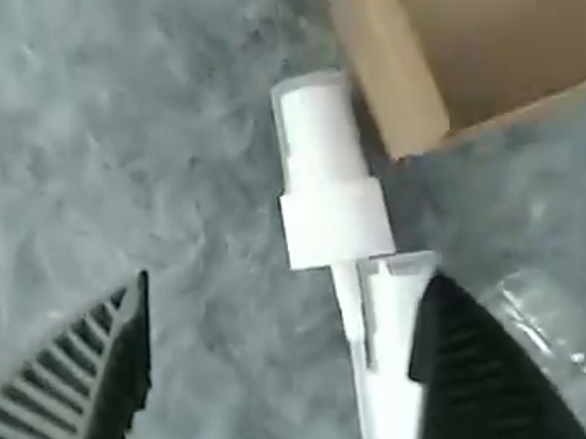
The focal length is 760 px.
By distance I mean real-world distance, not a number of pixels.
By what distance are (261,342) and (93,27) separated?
90 mm

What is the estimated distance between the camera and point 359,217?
16.9 cm

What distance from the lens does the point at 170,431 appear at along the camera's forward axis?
0.184 m

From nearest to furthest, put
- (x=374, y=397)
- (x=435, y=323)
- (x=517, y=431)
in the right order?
(x=517, y=431) < (x=435, y=323) < (x=374, y=397)

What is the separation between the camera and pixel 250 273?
18.6cm

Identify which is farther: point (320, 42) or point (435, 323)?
point (320, 42)

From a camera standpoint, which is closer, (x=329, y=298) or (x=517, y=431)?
(x=517, y=431)

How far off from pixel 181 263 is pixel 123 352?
0.073 meters

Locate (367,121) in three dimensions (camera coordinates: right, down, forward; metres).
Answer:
(0.018, -0.024, 0.188)

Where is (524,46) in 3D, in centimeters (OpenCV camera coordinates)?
(5.6, -4.2, 18.8)

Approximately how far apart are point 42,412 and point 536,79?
141mm

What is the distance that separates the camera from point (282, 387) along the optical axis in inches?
7.26

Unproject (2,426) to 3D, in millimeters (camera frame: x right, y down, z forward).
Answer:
(-36, 26, 94)

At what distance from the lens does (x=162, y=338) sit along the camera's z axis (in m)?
0.186

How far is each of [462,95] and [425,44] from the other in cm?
1.5

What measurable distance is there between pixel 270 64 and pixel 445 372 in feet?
0.343

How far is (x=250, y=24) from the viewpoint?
19.0 centimetres

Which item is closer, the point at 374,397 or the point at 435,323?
the point at 435,323

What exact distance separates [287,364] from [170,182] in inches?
2.09

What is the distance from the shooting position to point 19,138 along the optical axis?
0.622ft

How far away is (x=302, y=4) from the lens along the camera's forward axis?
0.189 meters

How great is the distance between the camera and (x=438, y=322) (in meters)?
0.120

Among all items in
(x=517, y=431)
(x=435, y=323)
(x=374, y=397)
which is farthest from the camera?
(x=374, y=397)
